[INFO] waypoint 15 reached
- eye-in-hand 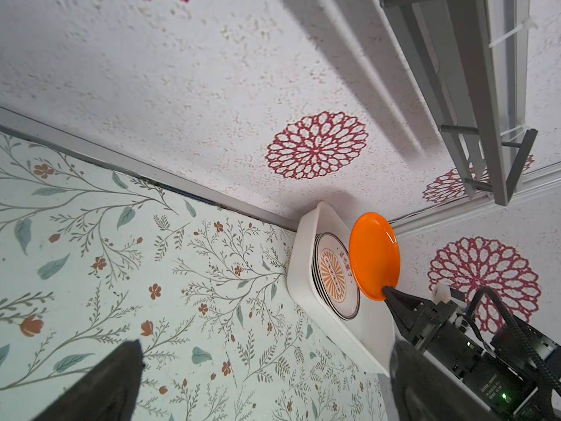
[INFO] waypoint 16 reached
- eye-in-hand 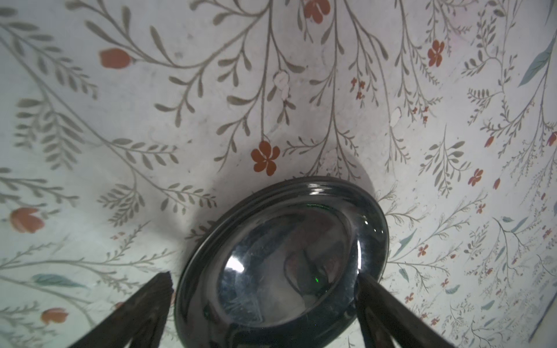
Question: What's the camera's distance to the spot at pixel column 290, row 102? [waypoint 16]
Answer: 10.7 cm.

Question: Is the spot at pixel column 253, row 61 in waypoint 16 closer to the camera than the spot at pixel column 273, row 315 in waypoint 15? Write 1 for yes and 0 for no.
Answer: 1

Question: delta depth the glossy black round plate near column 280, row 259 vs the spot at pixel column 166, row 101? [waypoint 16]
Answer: 4.3 cm.

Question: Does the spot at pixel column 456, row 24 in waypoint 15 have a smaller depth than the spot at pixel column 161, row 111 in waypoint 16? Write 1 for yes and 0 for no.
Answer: 0

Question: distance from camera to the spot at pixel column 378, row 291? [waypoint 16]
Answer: 7.6 cm.

